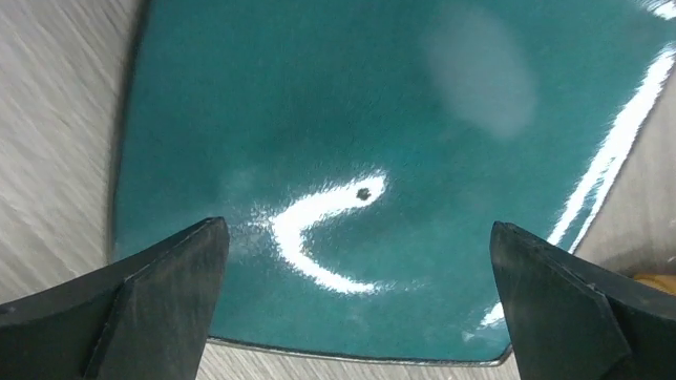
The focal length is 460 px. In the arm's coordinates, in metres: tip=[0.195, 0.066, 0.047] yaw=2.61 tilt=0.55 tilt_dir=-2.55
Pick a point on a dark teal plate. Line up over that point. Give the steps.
Dark teal plate: pixel (393, 107)
Where the gripper would land: (336, 189)
Error right in the image ≈ 0.022 m
Error up in the image ≈ 0.032 m
Image right, in the arm's axes = (cos(yaw), sin(yaw)) = (cos(2.61), sin(2.61)) = (-0.862, 0.507)
Image up, in the arm's axes = (-sin(yaw), cos(yaw)) = (-0.507, -0.862)
Move = error right × image right + error up × image up = 0.022 × (-0.862, 0.507) + 0.032 × (-0.507, -0.862) = (-0.035, -0.016) m
Goal = tip + move = (0.195, 0.066) + (-0.035, -0.016) = (0.160, 0.050) m
Length of the move = √((-0.035)² + (-0.016)²) = 0.038 m
Lined up already (within 0.02 m)? 0.038 ≥ 0.02, so no
